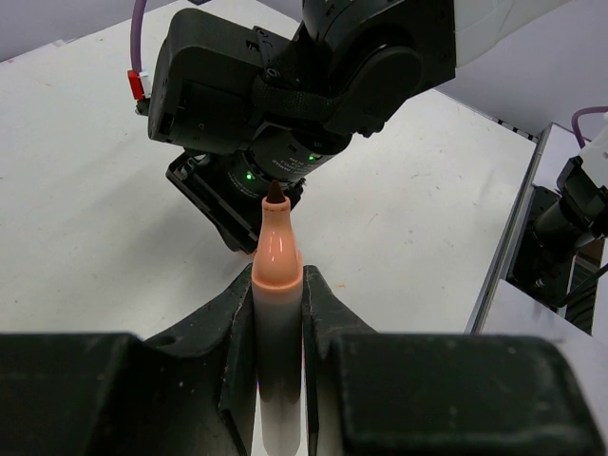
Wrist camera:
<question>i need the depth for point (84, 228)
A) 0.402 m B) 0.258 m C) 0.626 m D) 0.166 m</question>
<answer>A</answer>
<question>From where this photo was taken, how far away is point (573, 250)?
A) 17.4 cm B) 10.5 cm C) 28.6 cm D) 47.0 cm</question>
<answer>D</answer>
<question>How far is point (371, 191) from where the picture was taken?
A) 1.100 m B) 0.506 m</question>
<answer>B</answer>
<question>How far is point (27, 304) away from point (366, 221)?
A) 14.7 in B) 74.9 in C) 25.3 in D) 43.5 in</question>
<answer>A</answer>
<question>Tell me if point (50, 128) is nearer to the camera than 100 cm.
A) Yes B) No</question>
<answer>A</answer>
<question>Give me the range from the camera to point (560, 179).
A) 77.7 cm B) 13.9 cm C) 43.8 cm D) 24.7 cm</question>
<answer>C</answer>
